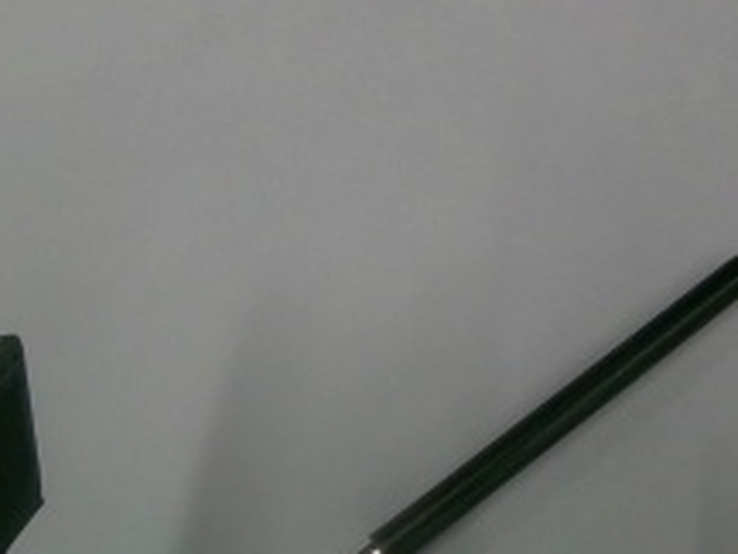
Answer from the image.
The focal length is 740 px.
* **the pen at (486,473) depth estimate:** 14.5 centimeters.
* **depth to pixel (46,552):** 13.7 centimeters.
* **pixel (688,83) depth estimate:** 19.5 centimeters.
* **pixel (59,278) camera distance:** 16.2 centimeters.
